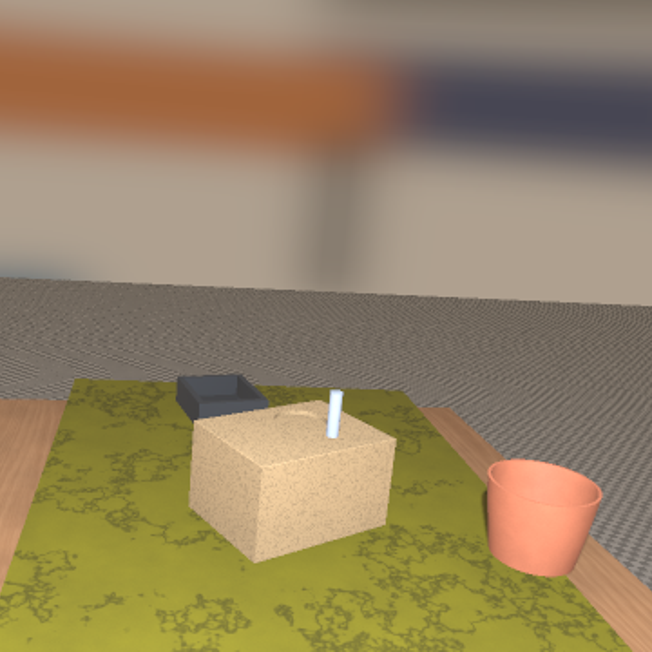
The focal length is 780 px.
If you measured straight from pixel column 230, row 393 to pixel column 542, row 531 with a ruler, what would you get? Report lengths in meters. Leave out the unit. 0.404
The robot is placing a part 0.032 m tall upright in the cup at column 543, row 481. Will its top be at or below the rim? Yep
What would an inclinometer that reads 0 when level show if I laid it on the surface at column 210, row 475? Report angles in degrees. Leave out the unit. 90
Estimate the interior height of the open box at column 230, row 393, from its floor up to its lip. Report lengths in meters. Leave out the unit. 0.022
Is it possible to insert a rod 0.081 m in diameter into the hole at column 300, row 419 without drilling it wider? Nope
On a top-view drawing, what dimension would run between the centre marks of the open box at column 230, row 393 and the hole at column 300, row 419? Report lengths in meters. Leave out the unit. 0.209
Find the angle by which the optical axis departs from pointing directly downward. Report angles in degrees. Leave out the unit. 76
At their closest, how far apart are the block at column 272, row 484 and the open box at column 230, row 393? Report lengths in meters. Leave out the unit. 0.124
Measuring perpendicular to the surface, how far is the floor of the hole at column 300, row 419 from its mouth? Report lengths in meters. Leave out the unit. 0.004
